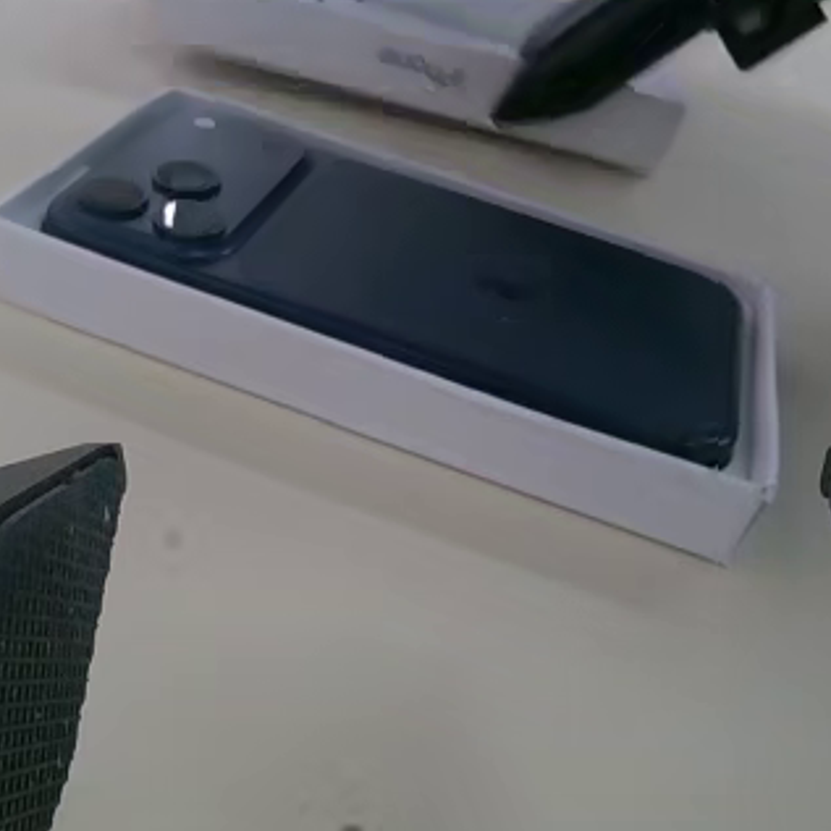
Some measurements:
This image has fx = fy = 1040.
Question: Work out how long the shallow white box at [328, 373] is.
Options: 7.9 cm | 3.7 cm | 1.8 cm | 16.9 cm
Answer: 16.9 cm

